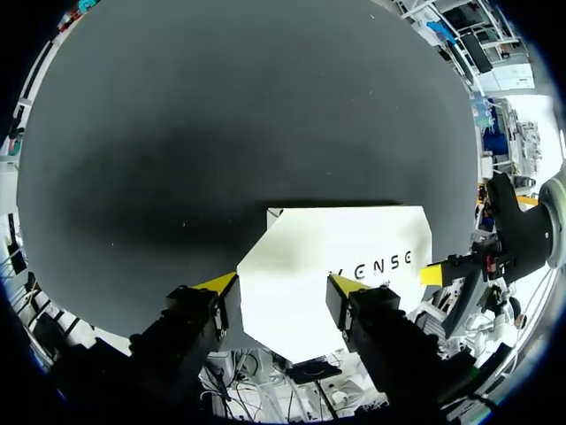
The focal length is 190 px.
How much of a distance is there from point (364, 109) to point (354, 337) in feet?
0.777

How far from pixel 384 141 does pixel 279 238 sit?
0.618 feet

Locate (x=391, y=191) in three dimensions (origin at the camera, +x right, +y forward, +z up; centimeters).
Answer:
(14.5, 22.4, 2.2)

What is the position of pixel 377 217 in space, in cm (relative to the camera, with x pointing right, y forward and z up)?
(9.5, 17.4, -0.9)

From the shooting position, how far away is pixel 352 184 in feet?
0.670

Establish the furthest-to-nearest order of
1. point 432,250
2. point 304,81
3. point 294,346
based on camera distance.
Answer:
point 432,250, point 304,81, point 294,346

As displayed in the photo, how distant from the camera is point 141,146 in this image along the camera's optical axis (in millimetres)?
138

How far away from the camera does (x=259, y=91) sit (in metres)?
0.163

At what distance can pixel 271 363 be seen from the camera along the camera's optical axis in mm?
855

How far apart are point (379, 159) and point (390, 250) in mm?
113

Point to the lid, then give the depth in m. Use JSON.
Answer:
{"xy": [340, 266], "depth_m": 0.157}

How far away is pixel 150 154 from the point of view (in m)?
0.143

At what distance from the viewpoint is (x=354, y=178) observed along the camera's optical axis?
204mm

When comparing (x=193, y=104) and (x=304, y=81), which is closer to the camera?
(x=193, y=104)

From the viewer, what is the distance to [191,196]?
0.160m

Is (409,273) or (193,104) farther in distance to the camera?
(409,273)

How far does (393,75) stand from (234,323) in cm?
42.4

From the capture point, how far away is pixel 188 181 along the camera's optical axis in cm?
15.8
